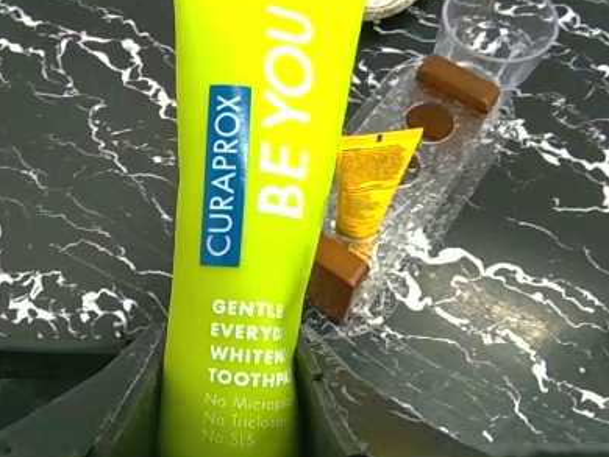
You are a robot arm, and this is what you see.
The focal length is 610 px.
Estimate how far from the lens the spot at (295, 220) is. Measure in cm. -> Looks like 10.9 cm.
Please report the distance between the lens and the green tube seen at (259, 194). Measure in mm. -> 106 mm.
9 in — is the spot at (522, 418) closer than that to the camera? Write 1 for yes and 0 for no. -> 0
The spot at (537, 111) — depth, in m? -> I'd say 0.554 m.
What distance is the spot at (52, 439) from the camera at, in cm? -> Roughly 7.4 cm from the viewpoint.
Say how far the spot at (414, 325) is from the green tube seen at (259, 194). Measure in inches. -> About 14.7 in, straight-line.
